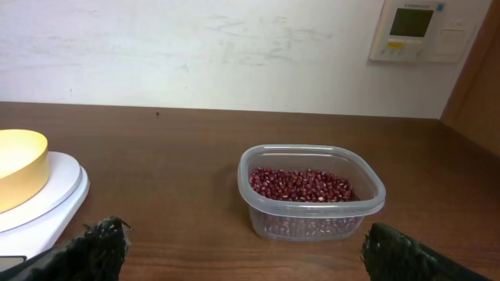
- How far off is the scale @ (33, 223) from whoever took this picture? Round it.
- approximately 27cm
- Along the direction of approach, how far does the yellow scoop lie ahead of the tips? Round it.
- approximately 15cm
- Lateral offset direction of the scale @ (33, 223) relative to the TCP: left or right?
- left
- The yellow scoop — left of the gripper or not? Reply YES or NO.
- YES
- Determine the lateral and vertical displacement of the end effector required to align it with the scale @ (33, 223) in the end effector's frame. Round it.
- left 23cm / down 12cm
